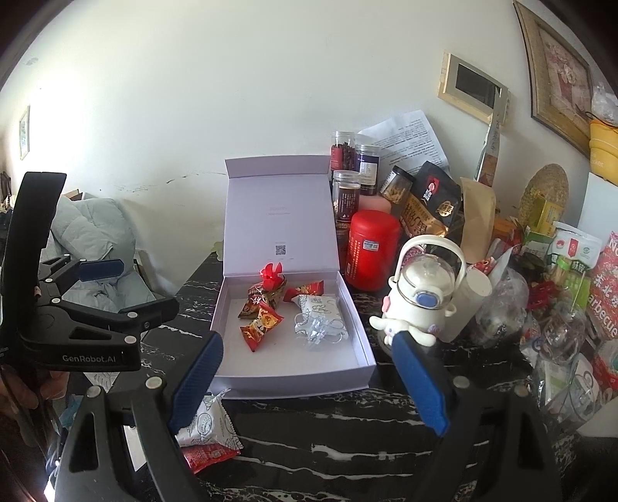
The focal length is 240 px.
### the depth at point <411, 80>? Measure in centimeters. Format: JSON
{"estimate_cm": 42.3}

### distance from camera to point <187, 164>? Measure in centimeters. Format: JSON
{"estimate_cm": 62.3}

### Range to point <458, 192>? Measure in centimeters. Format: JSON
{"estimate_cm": 30.8}

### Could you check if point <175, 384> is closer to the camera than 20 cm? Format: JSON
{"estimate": true}

